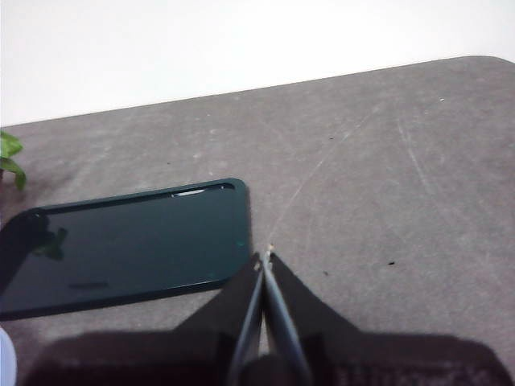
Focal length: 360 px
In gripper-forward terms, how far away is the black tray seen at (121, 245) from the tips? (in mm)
204 mm

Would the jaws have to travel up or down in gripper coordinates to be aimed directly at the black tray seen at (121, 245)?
down

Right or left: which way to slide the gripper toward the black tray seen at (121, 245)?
left

